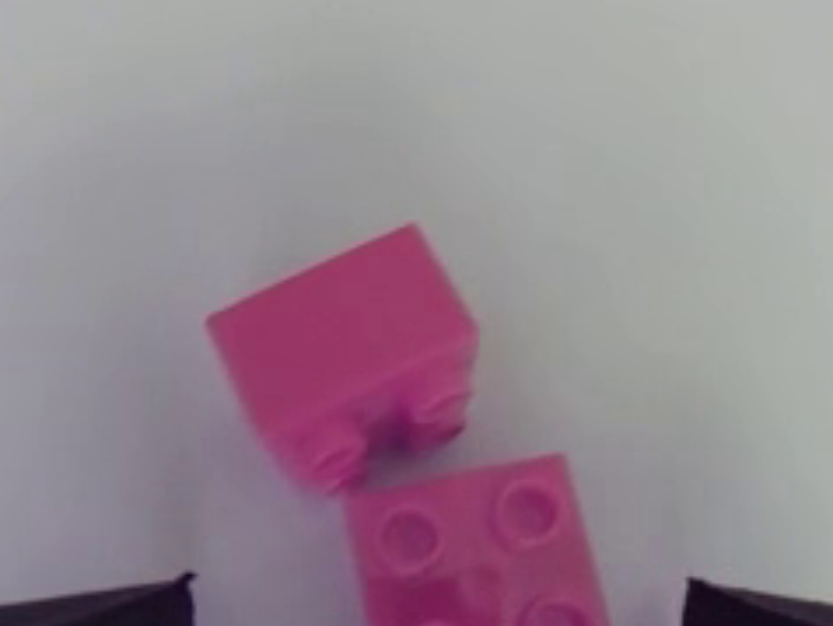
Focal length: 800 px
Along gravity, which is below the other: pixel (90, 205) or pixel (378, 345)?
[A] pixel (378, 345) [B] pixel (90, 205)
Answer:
[B] pixel (90, 205)
